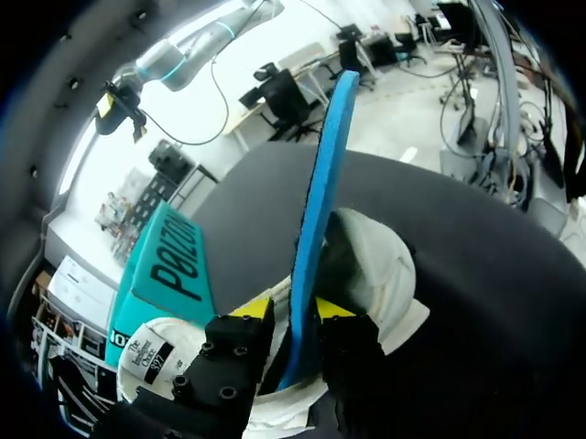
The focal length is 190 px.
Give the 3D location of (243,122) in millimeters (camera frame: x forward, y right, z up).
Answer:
(2090, -638, 1274)

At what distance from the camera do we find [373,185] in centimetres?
25.6

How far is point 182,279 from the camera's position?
0.301 meters

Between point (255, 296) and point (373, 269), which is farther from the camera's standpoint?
point (255, 296)

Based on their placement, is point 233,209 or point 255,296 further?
point 233,209

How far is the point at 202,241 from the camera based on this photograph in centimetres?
50.2

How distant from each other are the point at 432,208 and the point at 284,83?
210.4 cm

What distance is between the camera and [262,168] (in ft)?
1.766

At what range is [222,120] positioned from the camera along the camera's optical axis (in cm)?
238.4

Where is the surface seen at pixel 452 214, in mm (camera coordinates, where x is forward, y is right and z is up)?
(159, 172, 12)

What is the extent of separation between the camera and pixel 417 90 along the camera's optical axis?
5.315 ft

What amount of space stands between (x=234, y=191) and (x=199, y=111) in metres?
2.513

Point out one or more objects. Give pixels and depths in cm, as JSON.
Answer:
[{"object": "shoe", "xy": [381, 265], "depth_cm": 9.7}, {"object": "insole", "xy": [320, 201], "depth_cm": 8.1}]

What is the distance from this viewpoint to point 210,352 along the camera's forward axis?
64mm

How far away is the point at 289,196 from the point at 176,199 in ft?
9.443

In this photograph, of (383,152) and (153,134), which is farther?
(153,134)

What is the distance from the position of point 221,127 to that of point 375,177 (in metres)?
2.798

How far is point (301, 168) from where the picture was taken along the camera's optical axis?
1.317ft
